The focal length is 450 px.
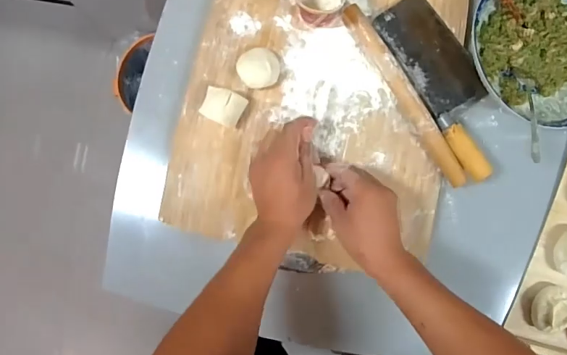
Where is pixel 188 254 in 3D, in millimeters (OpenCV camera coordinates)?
(-137, 111, 620)

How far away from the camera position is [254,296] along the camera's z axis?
442mm

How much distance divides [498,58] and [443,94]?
0.101m

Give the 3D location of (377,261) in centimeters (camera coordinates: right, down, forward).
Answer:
(9.9, 9.2, 46.9)

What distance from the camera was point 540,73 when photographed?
55.8 cm

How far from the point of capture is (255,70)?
1.817 feet

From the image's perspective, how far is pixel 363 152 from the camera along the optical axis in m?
0.572

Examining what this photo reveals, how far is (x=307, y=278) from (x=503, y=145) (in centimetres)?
33.5

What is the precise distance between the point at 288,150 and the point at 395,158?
0.149 metres

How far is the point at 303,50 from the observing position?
578mm

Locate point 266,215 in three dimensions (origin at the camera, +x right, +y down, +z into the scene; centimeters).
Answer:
(-2.0, 4.3, 50.7)

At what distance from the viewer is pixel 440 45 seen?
1.844ft

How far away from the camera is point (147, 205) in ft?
1.978

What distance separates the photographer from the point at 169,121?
1.998ft

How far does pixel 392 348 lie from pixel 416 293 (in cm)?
21.6

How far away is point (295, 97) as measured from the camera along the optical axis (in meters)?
0.578
